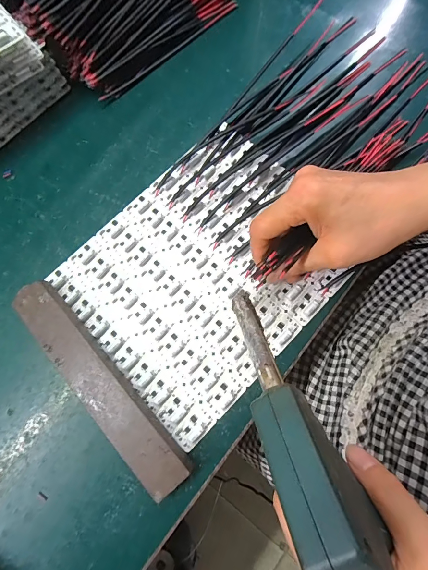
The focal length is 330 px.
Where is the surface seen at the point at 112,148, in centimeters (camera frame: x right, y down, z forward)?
(-10.4, -14.0, 33.8)

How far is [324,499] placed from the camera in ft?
0.459

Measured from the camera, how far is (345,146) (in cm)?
32.5

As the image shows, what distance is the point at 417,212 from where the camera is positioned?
0.210 m

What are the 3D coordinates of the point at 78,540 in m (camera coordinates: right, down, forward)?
(-0.103, 0.193, 0.248)

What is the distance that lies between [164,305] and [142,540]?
18.2 centimetres

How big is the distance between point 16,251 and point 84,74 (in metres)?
0.191

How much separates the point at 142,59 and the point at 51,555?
46.0cm

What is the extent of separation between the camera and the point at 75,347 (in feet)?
0.876

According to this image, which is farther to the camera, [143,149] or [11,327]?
[143,149]

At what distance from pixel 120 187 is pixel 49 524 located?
0.958 ft

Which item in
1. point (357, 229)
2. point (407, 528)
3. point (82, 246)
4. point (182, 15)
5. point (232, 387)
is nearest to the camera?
point (407, 528)

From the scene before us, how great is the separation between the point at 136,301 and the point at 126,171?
5.37 inches

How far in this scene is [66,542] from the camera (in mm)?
248

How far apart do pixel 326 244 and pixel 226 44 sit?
0.281 metres

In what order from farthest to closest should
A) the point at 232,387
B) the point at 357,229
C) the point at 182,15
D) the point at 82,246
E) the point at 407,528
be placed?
the point at 182,15 > the point at 82,246 > the point at 232,387 > the point at 357,229 > the point at 407,528

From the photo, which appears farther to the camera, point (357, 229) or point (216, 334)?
point (216, 334)

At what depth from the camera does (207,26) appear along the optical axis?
1.209 ft

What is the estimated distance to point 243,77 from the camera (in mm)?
350

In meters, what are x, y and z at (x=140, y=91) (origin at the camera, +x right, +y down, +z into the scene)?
(-0.079, -0.207, 0.352)

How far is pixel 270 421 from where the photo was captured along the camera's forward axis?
0.172 m

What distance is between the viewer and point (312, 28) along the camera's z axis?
14.06 inches

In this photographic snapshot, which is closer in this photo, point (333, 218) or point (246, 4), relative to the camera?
point (333, 218)
